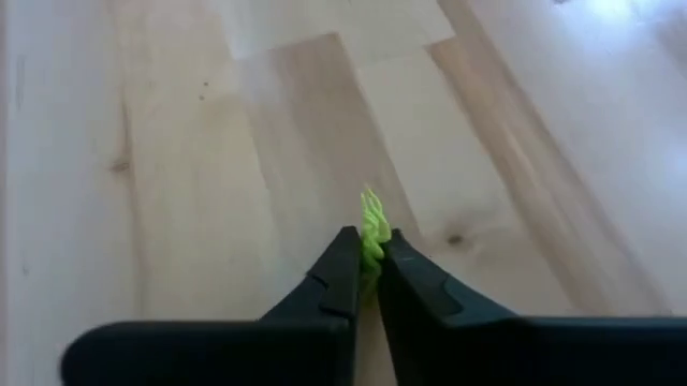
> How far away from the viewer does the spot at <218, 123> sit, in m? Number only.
0.128
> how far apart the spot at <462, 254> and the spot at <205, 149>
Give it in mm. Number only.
94
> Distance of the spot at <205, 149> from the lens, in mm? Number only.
125
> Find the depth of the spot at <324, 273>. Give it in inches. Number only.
3.0
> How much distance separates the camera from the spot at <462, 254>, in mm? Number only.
108
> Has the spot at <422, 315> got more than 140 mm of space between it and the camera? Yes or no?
No.
